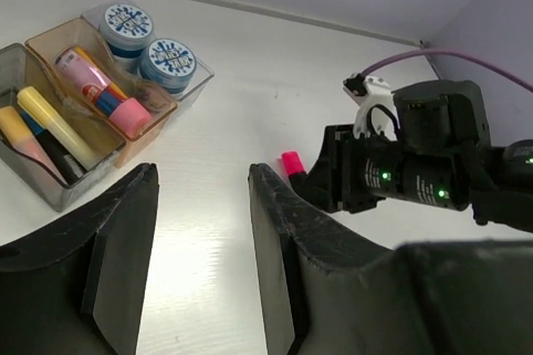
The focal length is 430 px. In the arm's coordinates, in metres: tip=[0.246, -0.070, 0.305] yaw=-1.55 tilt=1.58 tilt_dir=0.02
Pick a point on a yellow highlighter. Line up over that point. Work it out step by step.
Yellow highlighter: pixel (30, 100)
Spot straight below the gripper: (71, 352)
Gap right in the image ≈ -0.093 m
Gap up in the image ≈ 0.217 m
Image right, in the arm's axes = (cos(yaw), sin(yaw)) = (cos(-1.55), sin(-1.55)) = (0.021, -1.000)
Image up, in the arm's axes = (-sin(yaw), cos(yaw)) = (1.000, 0.021)
Move = gap right * image right + gap up * image up = -0.093 * (0.021, -1.000) + 0.217 * (1.000, 0.021) = (0.215, 0.098) m
Goal = tip + move = (0.246, -0.070) + (0.215, 0.098) = (0.461, 0.028) m
Length of the move = sqrt(0.215^2 + 0.098^2) = 0.236 m
Lined up before moving (within 0.02 m)? 0.236 >= 0.02, so no
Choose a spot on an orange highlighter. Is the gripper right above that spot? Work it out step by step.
Orange highlighter: pixel (8, 117)
Spot straight below the gripper: (71, 352)
Gap right in the image ≈ -0.110 m
Gap up in the image ≈ 0.205 m
Image right, in the arm's axes = (cos(yaw), sin(yaw)) = (cos(-1.55), sin(-1.55)) = (0.021, -1.000)
Image up, in the arm's axes = (-sin(yaw), cos(yaw)) = (1.000, 0.021)
Move = gap right * image right + gap up * image up = -0.110 * (0.021, -1.000) + 0.205 * (1.000, 0.021) = (0.203, 0.114) m
Goal = tip + move = (0.246, -0.070) + (0.203, 0.114) = (0.449, 0.044) m
Length of the move = sqrt(0.203^2 + 0.114^2) = 0.233 m
Lined up (within 0.02 m)? 0.233 >= 0.02, so no
